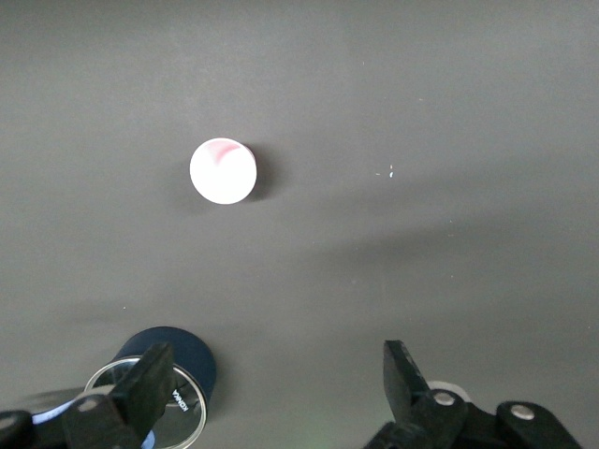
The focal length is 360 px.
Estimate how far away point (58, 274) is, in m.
0.543
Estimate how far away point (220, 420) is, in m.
0.619
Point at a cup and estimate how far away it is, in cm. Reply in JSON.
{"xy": [224, 171], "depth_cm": 46.3}
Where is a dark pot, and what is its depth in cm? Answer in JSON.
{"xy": [195, 357], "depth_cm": 53.6}
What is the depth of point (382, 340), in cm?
57.5
